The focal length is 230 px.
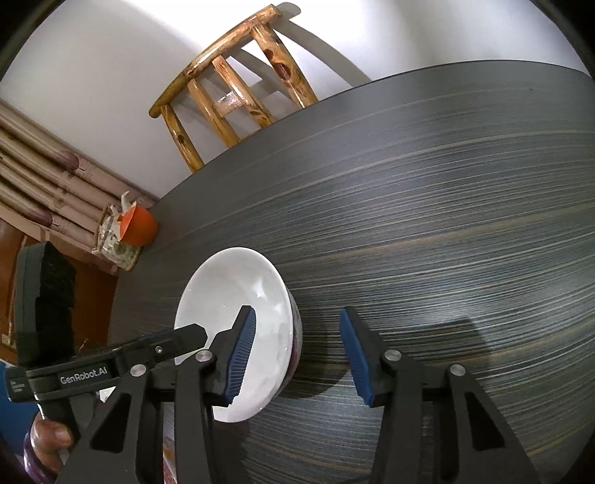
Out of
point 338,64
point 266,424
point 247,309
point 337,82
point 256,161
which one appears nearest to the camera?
point 247,309

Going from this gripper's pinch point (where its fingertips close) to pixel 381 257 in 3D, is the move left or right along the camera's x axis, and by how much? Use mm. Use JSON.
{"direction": "right", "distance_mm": 52}

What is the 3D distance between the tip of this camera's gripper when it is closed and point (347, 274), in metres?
0.04

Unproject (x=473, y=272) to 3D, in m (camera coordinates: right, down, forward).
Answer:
(0.100, 0.011, 0.102)

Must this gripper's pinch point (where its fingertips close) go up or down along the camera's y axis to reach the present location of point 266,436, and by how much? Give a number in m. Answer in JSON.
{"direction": "down", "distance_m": 0.101}

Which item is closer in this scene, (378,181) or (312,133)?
(378,181)

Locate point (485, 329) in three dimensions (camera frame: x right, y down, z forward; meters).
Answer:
(0.101, 0.042, 0.087)

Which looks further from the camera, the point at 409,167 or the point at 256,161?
the point at 256,161

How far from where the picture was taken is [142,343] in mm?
89

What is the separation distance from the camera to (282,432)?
4.94 inches

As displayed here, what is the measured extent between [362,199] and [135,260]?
0.48 meters

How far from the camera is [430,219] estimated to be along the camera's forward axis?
0.421 feet

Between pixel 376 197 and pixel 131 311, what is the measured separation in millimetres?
459

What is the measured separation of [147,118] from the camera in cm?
44.9

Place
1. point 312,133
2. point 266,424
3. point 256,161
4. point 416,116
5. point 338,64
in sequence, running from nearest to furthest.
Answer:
1. point 266,424
2. point 416,116
3. point 312,133
4. point 256,161
5. point 338,64

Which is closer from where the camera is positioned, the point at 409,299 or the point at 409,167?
the point at 409,299

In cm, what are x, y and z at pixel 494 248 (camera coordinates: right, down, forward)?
(11.6, -0.2, 9.8)

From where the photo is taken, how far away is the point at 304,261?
0.17 meters

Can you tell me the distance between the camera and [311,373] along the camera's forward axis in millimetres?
135

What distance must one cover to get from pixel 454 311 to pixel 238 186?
0.26 m

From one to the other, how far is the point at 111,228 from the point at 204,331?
42.1cm

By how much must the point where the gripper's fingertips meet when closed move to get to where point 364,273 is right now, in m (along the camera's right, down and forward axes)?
(0.042, -0.023, 0.013)

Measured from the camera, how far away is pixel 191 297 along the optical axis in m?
0.15

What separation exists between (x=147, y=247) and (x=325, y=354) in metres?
0.43

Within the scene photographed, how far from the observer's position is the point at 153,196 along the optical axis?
0.83 m

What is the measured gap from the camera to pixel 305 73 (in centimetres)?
35.9

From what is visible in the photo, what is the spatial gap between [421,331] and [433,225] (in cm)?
6.5
